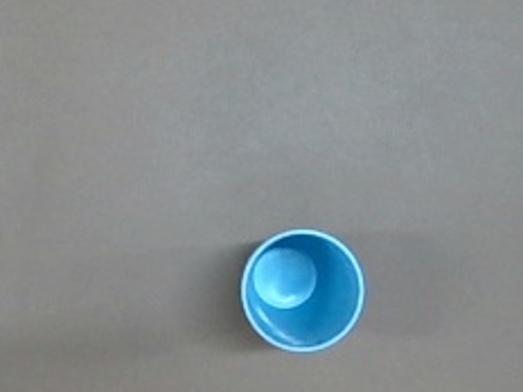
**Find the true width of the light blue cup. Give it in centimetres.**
About 9.1 centimetres, judging by the image.

